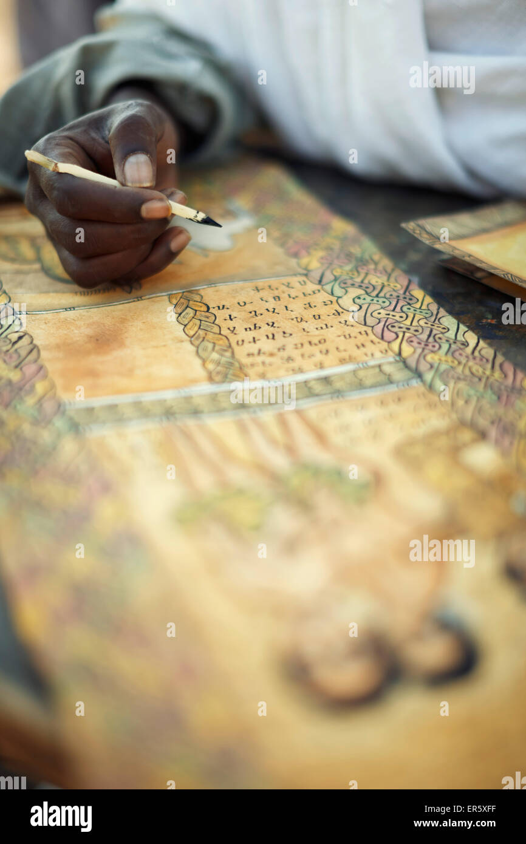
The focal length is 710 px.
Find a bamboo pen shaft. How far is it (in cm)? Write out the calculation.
Location: (112, 183)
Endpoints: (26, 153), (218, 224)
Size in pixels = sqrt((218 - 26)^2 + (224 - 153)^2) = 205 px
True size: about 13.0 cm
Distance from the camera = focal length * true size / size in pixels = 710 * 13.0 / 205 = 45.0 cm
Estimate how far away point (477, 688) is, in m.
0.32
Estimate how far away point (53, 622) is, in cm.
32.5
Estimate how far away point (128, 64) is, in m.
0.61
